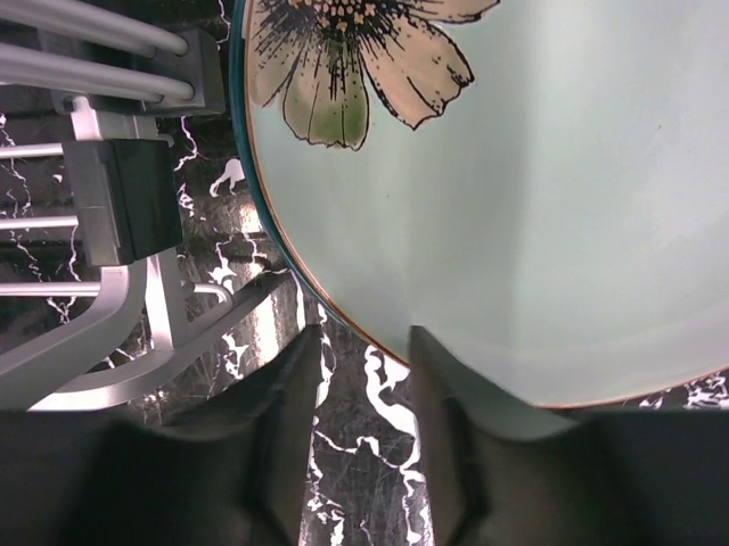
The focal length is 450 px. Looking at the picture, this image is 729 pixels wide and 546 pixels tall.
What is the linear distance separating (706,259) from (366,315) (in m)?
0.12

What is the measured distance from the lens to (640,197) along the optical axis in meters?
0.15

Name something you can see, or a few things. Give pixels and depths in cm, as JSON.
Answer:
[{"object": "teal plate", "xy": [239, 125], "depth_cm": 14.9}, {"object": "pale mint plate", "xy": [547, 205], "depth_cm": 16.3}]

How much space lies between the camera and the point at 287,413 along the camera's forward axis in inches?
3.48

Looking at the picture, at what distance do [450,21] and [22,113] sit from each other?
18.0 centimetres

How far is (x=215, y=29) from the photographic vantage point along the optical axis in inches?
6.72

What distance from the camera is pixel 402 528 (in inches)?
8.90

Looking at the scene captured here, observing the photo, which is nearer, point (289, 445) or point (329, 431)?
point (289, 445)

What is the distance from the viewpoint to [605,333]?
0.17 meters

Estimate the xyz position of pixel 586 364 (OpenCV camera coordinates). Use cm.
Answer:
(8.6, 3.4, 17.6)

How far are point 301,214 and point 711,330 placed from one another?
0.16m

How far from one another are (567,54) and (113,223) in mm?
147

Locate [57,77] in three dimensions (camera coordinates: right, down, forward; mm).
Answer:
(-58, -38, 83)

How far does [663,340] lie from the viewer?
0.551 feet

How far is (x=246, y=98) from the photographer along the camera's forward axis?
0.15m

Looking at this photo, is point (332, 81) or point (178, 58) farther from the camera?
point (332, 81)

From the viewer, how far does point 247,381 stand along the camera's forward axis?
95 millimetres

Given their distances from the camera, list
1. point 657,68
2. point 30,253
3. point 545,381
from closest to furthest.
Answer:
point 657,68
point 545,381
point 30,253
